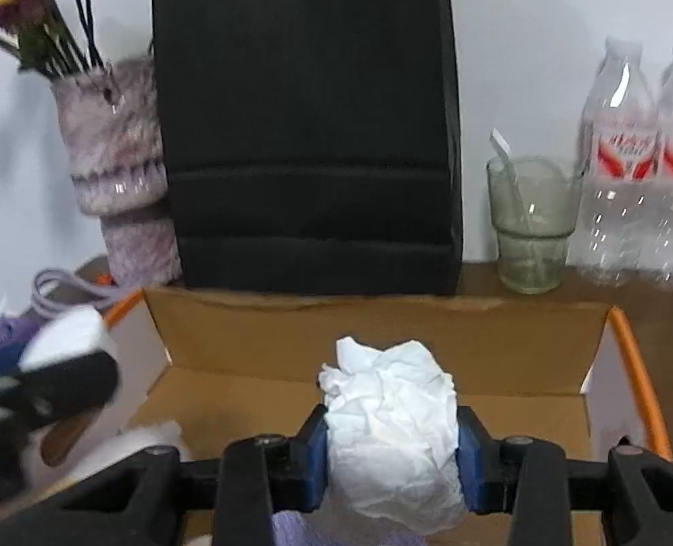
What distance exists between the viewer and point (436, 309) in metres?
0.300

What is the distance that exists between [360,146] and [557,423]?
9.56 inches

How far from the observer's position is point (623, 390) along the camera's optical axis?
0.226 m

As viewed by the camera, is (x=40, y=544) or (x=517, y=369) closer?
(x=40, y=544)

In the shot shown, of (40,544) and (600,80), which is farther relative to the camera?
(600,80)

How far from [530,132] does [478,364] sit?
9.77 inches

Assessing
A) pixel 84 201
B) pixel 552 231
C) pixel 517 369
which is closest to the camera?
pixel 517 369

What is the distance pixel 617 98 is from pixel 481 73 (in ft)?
0.421

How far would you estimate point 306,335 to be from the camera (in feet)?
1.111

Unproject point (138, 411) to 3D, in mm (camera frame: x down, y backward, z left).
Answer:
(100, -347, 150)

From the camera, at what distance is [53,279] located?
53.8 cm

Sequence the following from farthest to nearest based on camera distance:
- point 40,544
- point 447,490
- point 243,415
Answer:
point 243,415
point 447,490
point 40,544

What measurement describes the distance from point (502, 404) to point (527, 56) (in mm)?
307

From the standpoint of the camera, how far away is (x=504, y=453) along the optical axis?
96mm

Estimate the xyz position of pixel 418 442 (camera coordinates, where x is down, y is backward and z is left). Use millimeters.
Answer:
(41, -116, -19)

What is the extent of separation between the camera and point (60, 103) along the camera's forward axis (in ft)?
1.418

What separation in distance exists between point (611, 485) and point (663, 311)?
382 millimetres

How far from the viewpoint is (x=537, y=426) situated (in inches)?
11.25

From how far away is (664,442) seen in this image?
17.1cm

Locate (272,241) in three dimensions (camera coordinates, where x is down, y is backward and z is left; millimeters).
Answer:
(-27, -439, 56)

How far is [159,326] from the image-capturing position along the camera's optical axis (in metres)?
0.375

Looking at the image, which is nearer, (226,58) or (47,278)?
(226,58)

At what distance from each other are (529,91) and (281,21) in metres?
0.230
